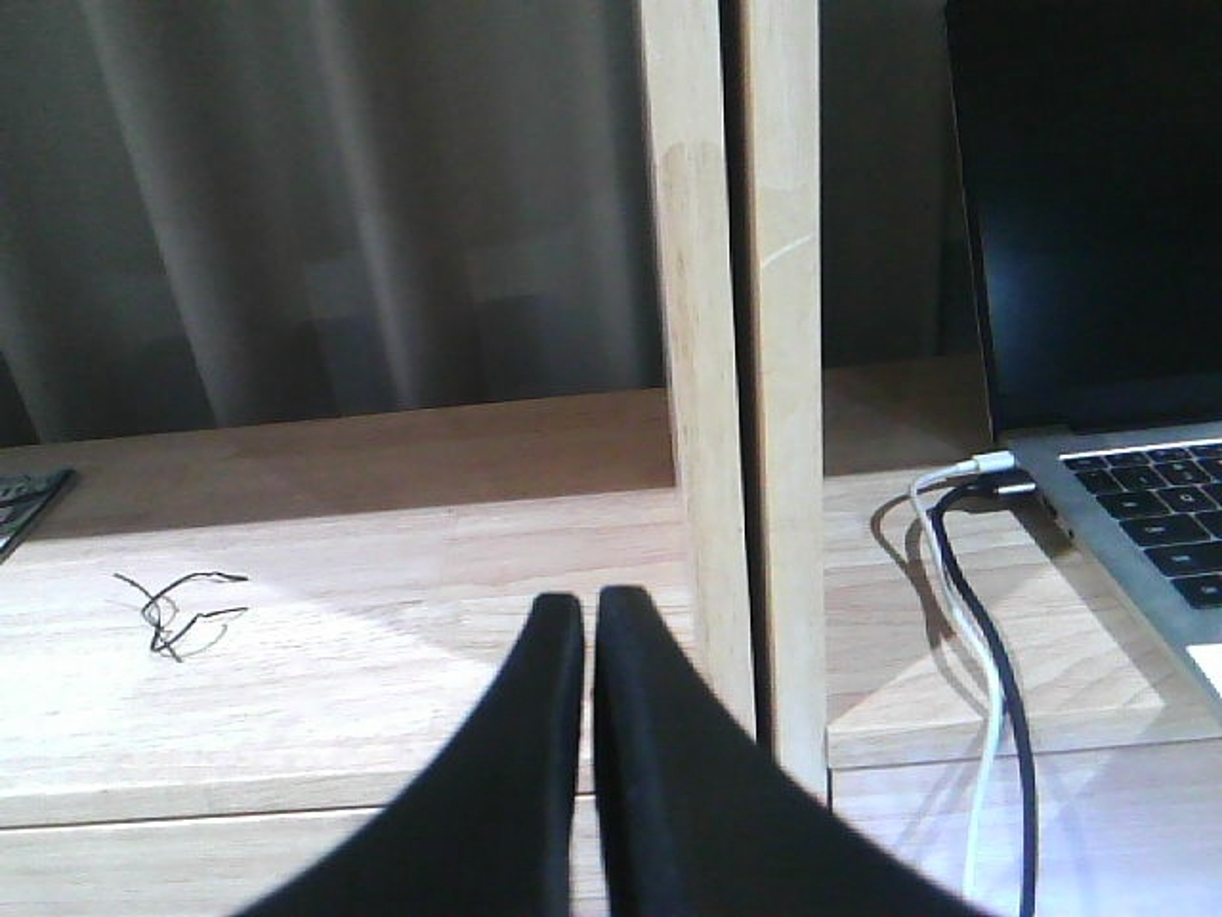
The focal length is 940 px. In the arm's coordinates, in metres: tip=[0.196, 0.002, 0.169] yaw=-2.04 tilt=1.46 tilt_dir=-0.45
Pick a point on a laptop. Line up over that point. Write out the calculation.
Laptop: pixel (1089, 100)
Spot straight below the gripper: (591, 655)
Error right in the picture ≈ 0.240 m
Error up in the picture ≈ 0.377 m
Picture right, in the arm's axes = (cos(yaw), sin(yaw)) = (cos(-2.04), sin(-2.04)) = (-0.452, -0.892)
Picture up, in the arm's axes = (-sin(yaw), cos(yaw)) = (0.892, -0.452)
Move = error right · picture right + error up · picture up = 0.240 · (-0.452, -0.892) + 0.377 · (0.892, -0.452) = (0.228, -0.384) m
Goal = tip + move = (0.196, 0.002) + (0.228, -0.384) = (0.424, -0.382) m
Length of the move = √(0.228² + (-0.384)²) = 0.447 m
Lined up to begin with (within 0.02 m)? 0.447 ≥ 0.02, so no
